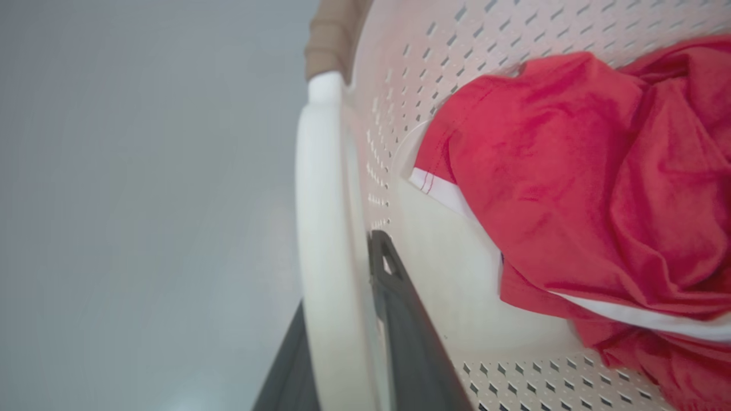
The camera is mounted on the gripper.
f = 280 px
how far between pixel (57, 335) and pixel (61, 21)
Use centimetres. 36.5
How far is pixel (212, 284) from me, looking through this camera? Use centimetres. 24.5
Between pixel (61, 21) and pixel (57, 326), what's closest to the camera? pixel (57, 326)
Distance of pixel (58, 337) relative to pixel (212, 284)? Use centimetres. 20.1
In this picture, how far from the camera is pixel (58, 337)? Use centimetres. 27.1
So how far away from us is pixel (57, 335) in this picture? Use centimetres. 27.1
